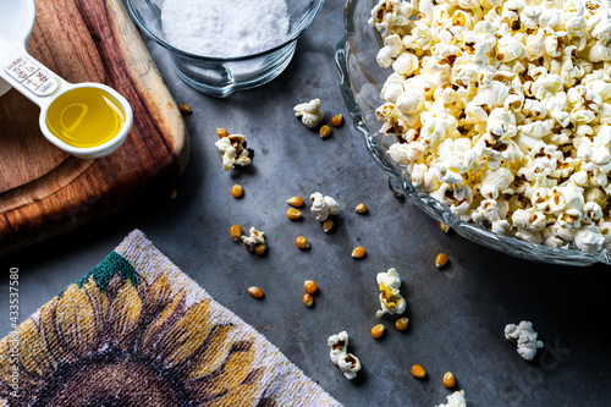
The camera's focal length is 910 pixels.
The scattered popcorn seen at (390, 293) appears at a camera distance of 20.0 inches.
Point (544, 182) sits 17.2 inches from the camera.
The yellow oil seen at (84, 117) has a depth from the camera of 19.6 inches.
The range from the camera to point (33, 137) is 20.0 inches.
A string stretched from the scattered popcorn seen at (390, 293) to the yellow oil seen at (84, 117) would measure 7.6 inches.
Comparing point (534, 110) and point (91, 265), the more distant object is point (91, 265).
